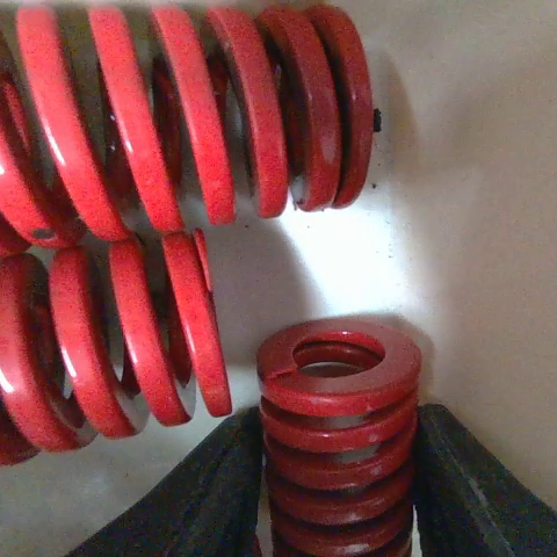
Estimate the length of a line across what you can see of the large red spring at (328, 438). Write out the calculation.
Actual size ≈ 2.6 cm
Opposite edges: (265, 438), (413, 438)
Size in pixels = 413 − 265 = 148 px
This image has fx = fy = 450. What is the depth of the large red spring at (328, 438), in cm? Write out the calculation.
Distance from the camera = focal length × actual size / size in pixels = 450 × 2.6 / 148 = 7.9 cm
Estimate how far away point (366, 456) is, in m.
0.077
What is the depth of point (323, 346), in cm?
9.1
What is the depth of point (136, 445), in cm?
9.1
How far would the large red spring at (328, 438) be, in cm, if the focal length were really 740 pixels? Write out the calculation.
Distance from the camera = focal length × actual size / size in pixels = 740 × 2.6 / 148 = 13.0 cm
